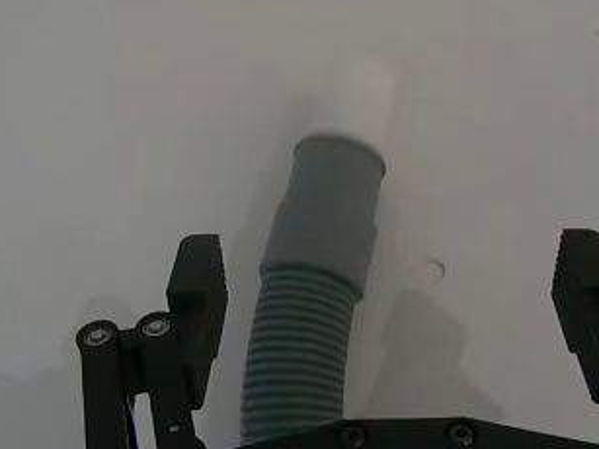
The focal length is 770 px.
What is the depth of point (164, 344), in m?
0.139
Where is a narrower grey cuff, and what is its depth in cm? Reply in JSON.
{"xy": [324, 205], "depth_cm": 18.4}
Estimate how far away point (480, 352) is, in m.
0.187
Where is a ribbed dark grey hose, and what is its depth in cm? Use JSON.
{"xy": [295, 354], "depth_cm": 16.6}
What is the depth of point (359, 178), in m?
0.192
